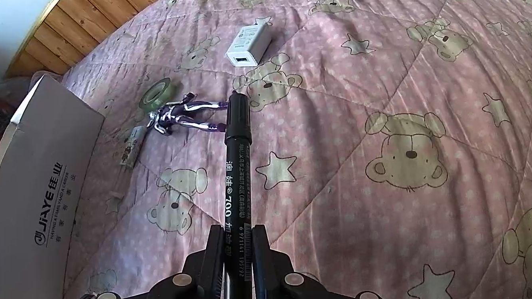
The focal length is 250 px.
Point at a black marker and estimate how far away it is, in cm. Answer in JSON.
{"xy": [237, 277], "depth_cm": 10.7}
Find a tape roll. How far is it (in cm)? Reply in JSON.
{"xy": [161, 91], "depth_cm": 25.2}
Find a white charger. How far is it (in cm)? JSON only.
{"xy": [246, 51], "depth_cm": 20.5}
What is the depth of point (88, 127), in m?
0.301
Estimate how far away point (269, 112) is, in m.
0.186
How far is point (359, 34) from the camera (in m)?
0.176
